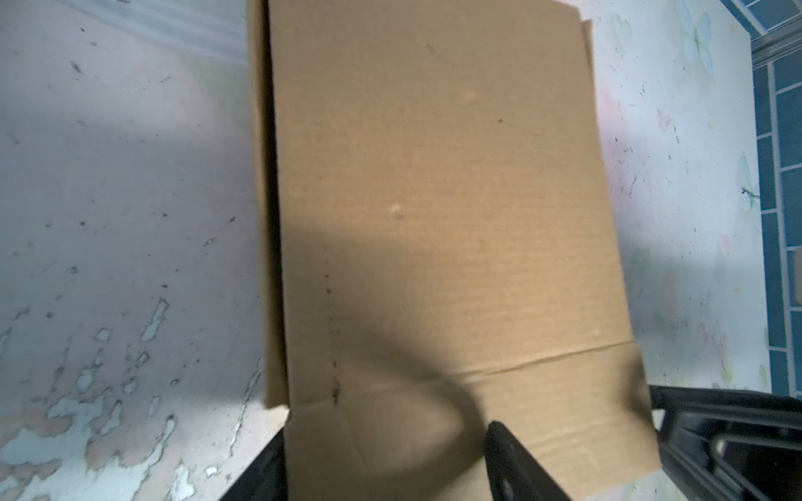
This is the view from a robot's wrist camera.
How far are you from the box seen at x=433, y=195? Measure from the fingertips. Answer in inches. 3.0
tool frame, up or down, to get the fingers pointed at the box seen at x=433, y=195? up
